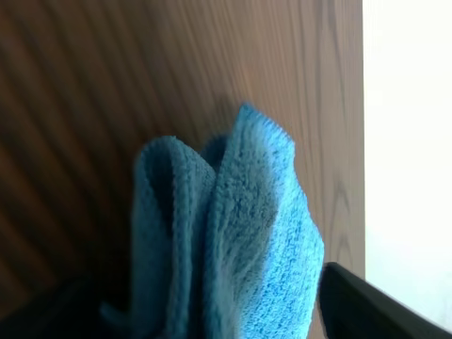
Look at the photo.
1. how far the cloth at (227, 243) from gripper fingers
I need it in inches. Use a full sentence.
The separation between the fingertips and the cloth measures 0.6 inches.
